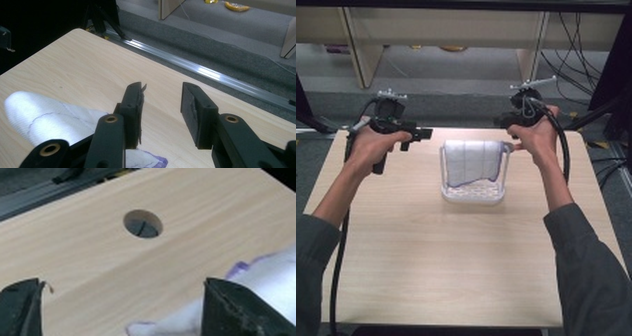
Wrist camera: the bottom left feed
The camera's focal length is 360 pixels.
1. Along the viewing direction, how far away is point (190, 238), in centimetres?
It's about 44.9 centimetres away.
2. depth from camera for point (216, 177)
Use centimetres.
The camera is 54.9 centimetres from point (216, 177).
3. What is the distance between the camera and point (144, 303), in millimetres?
Maybe 366 millimetres.
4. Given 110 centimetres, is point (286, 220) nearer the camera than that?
Yes
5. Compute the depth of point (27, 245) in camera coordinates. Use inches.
Point (27, 245) sits about 14.8 inches away.
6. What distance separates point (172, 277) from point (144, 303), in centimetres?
Just about 5.2 centimetres.
